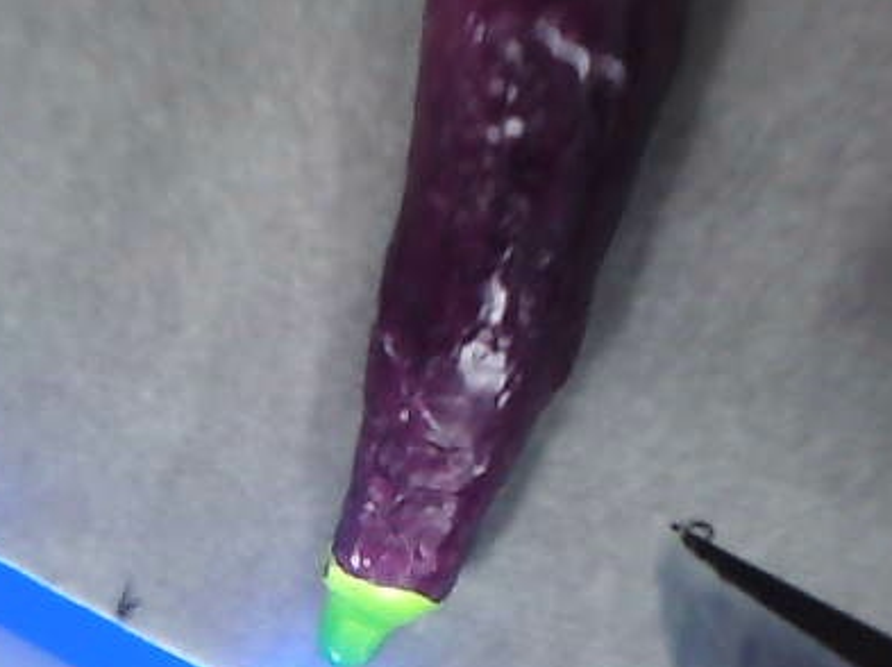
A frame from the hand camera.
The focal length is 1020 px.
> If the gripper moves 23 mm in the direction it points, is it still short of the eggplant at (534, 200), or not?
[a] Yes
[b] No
a
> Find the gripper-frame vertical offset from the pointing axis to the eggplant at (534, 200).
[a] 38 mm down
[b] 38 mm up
b
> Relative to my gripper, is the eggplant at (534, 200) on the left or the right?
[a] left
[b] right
b
